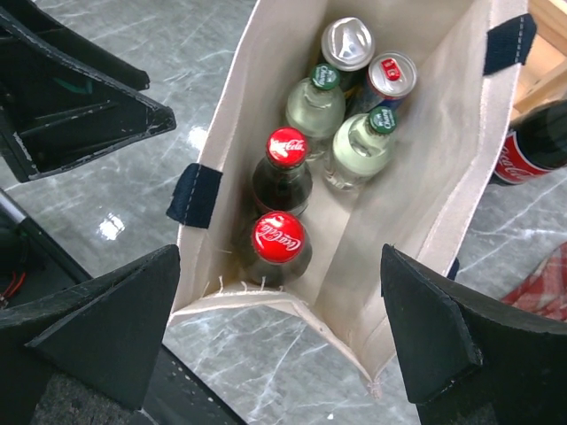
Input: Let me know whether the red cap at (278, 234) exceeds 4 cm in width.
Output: no
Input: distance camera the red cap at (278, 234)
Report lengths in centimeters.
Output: 17.7 cm
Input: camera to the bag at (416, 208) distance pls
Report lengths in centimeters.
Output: 29.9 cm
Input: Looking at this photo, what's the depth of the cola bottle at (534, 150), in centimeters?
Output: 30.8 cm
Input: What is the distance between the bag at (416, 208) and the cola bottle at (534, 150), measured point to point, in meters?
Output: 0.121 m
